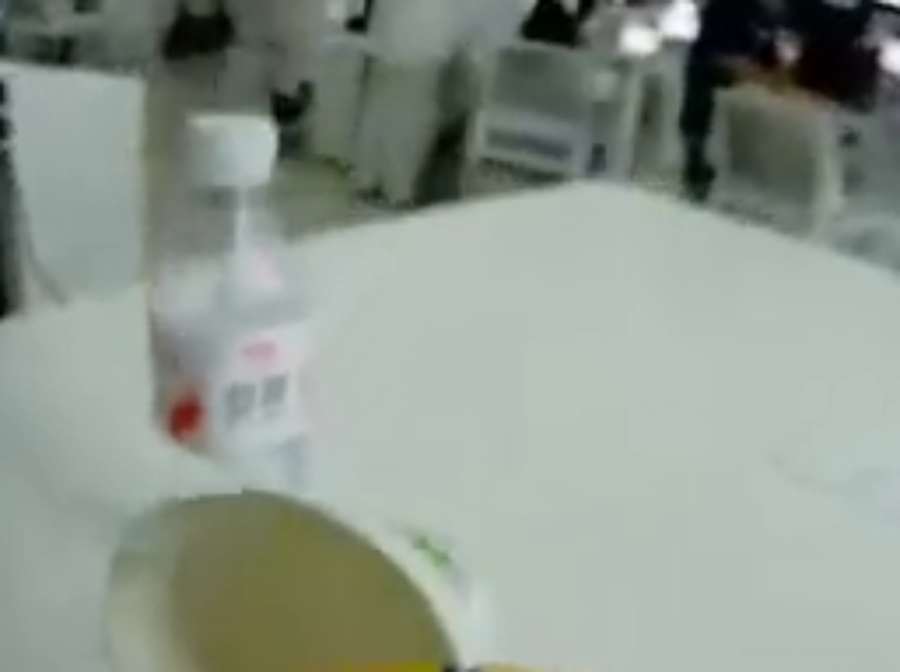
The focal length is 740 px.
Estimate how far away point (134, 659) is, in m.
0.14
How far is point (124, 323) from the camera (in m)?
0.48
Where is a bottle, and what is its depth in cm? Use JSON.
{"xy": [225, 316], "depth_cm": 23.6}
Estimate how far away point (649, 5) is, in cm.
321.0
